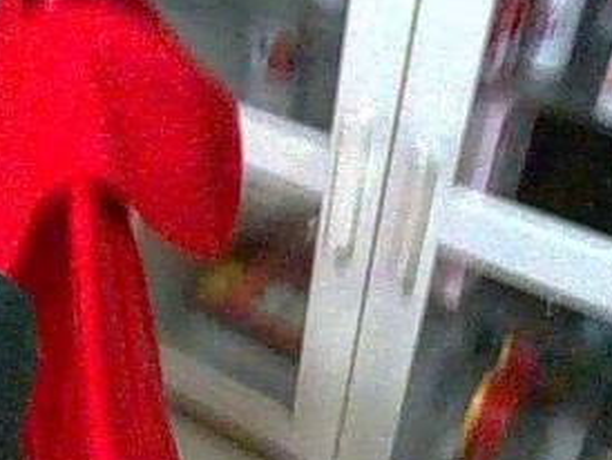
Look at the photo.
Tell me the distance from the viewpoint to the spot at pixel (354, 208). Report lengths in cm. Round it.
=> 91 centimeters
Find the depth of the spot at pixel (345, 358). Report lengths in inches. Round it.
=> 40 inches
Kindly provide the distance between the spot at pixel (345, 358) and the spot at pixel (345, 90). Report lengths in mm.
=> 312 millimeters
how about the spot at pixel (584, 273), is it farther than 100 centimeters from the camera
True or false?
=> False
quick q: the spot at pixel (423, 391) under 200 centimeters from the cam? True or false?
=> True
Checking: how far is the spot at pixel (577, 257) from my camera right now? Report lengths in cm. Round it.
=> 81 centimeters
